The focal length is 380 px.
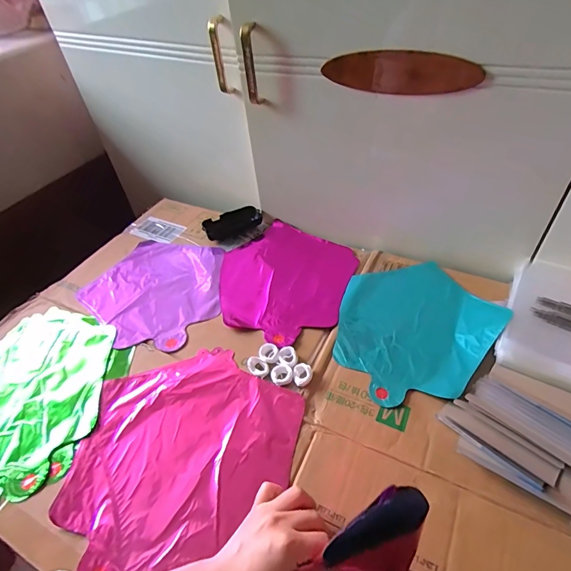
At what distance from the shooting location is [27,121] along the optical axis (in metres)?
1.035

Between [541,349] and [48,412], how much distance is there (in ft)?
2.087

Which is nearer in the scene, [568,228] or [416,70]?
[416,70]

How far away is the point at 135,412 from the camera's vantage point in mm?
480

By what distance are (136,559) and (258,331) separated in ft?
0.965

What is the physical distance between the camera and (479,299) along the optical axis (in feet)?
1.845

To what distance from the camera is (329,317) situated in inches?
22.23

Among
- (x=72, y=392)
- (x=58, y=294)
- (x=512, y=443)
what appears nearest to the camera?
(x=512, y=443)

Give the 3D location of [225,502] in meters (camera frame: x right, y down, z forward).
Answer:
(-0.064, 0.229, 0.399)

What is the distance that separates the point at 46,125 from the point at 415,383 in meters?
1.213

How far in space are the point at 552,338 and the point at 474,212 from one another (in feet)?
0.890

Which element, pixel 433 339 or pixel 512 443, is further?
pixel 433 339

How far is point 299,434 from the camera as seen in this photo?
1.457 feet

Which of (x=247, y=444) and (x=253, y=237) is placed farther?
(x=253, y=237)

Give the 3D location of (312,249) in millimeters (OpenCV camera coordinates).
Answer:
(49, -64, 683)

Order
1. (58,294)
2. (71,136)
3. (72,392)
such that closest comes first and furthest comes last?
(72,392) < (58,294) < (71,136)

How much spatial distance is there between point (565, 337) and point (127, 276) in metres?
0.664

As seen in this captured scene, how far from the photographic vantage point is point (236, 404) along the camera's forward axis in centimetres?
47.2

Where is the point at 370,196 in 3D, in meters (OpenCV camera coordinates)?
(0.152, -0.158, 0.675)

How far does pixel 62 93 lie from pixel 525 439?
1.316m

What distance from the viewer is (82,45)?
93.6cm

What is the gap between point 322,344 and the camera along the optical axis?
0.532 meters

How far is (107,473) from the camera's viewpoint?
16.91 inches
